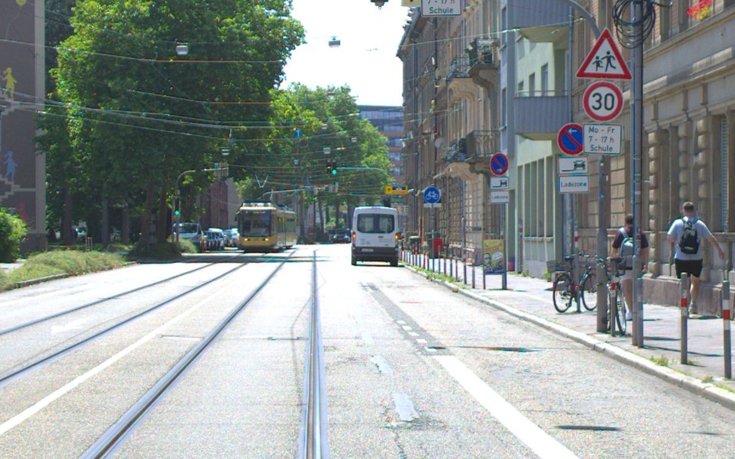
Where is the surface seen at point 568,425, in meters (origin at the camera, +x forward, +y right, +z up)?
(16.28, 1.56, -1.52)

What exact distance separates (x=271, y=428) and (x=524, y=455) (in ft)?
7.98

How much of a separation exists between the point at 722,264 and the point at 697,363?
41.3 feet

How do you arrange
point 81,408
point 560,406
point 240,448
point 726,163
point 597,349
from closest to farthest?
1. point 240,448
2. point 81,408
3. point 560,406
4. point 597,349
5. point 726,163

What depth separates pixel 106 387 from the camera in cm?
1908

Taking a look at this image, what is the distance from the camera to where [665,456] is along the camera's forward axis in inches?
557

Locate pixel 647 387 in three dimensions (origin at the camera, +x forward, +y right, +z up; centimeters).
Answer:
(2060, 276, -155)

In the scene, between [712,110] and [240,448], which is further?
[712,110]

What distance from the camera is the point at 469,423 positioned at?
1619 centimetres

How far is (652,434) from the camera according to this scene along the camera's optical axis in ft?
51.6

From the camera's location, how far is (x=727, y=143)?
117 feet

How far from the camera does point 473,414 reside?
17.2 meters

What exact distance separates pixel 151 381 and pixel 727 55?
717 inches

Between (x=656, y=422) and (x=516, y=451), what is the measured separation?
311 centimetres

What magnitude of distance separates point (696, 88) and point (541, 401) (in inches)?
812

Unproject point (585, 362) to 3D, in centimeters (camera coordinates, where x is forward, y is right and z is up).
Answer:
(2443, 255, -155)

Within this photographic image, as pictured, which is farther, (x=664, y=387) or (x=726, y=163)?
(x=726, y=163)

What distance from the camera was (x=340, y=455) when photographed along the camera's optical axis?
1378cm

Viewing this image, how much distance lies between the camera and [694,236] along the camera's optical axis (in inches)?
1357

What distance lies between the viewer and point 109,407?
1712 cm

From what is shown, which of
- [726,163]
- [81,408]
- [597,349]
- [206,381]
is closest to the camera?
[81,408]

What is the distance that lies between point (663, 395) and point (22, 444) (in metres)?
7.55

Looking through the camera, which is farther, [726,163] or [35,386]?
[726,163]
